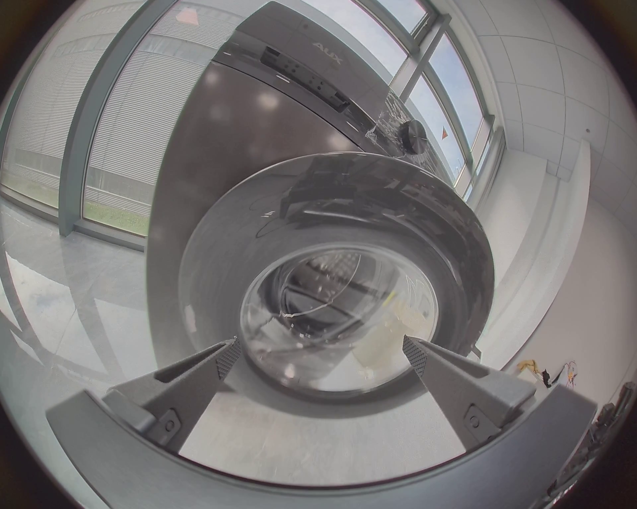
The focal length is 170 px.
Q1. What's the distance to the spot at pixel column 179, row 221 from the camera position, in cm?
A1. 17 cm

Q2. how far is it the spot at pixel column 185, row 138 to the spot at pixel column 248, row 122
[cm]
A2. 7 cm

Q3. Tell me which of the spot at pixel column 365, row 107 and the spot at pixel column 171, row 345 sits nearer to the lens.
A3. the spot at pixel column 365, row 107

Q4. Please compute the straight-line distance between the spot at pixel column 171, row 345 and the spot at pixel column 187, row 238. [cm]
A4. 24 cm

